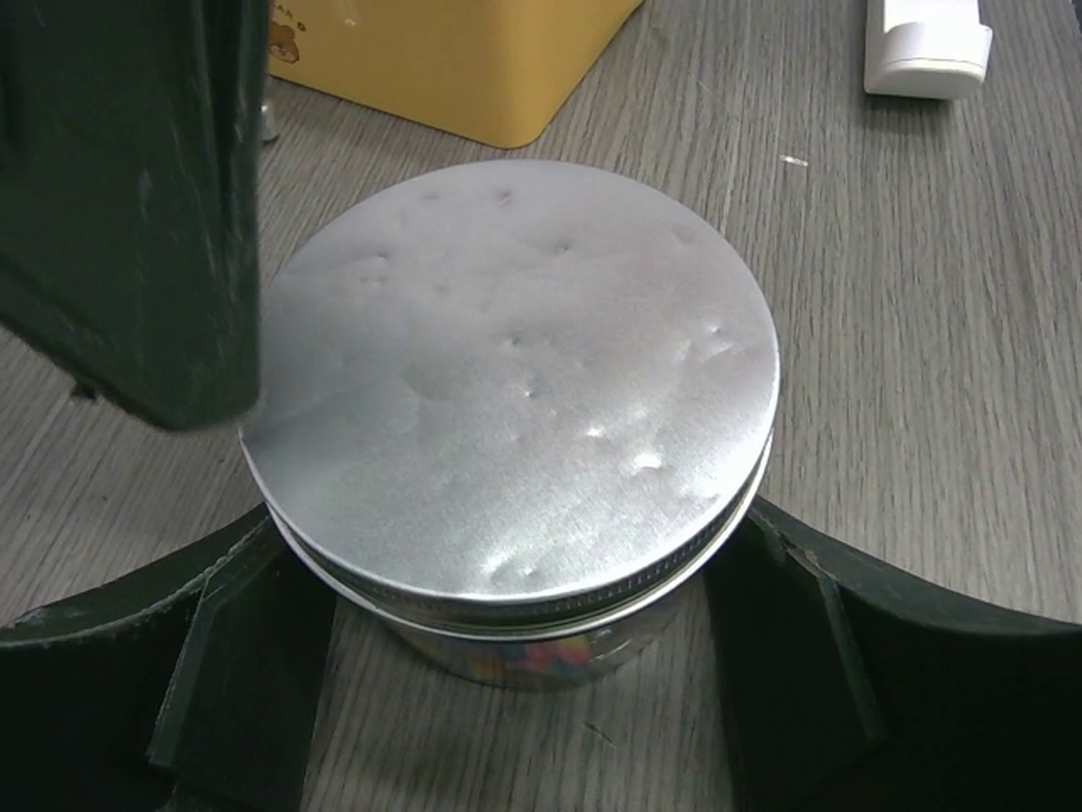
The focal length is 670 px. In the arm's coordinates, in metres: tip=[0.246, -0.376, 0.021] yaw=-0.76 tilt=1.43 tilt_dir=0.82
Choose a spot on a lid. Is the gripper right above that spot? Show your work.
Lid: at (516, 408)
Spot straight below the gripper: (527, 490)
Offset right in the picture ≈ 0.004 m
Offset up in the picture ≈ -0.014 m (measured in the arm's xy plane; from this camera angle, the point appears above the landing spot)
Picture right, in the arm's axes = (cos(yaw), sin(yaw)) = (cos(-0.76), sin(-0.76)) = (0.725, -0.689)
Picture up, in the arm's axes = (-sin(yaw), cos(yaw)) = (0.689, 0.725)
Move = offset right · picture right + offset up · picture up = 0.004 · (0.725, -0.689) + (-0.014) · (0.689, 0.725) = (-0.007, -0.013) m
Goal = tip + move = (0.246, -0.376) + (-0.007, -0.013) = (0.239, -0.389) m
Distance to move = √((-0.007)² + (-0.013)²) = 0.015 m
Lined up (within 0.02 m)? 0.015 < 0.02, so yes
